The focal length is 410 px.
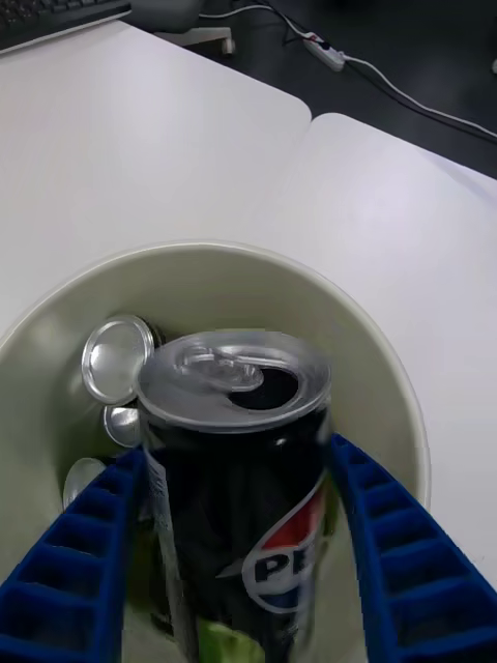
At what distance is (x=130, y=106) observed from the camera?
22.06 inches

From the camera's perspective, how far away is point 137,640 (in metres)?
0.210

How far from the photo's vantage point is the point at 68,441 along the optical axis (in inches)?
9.92

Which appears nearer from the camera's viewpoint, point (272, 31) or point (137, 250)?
point (137, 250)

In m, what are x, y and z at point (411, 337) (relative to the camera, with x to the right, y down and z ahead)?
(0.181, 0.004, 0.448)

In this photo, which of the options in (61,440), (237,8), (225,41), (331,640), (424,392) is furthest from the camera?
(237,8)

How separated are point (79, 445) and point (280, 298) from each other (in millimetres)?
161

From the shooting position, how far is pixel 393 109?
1.899m

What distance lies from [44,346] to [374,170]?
48.5 centimetres

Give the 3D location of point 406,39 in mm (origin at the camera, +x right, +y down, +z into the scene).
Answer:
(826, -1523, 2088)

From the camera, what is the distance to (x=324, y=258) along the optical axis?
483mm

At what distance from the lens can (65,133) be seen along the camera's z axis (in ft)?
1.750

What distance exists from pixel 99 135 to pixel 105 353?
43.2 centimetres

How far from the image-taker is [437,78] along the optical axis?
6.494 feet

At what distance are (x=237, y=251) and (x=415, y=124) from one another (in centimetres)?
204.5

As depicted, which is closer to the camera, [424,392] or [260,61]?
[424,392]

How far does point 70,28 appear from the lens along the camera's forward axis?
61.1 cm
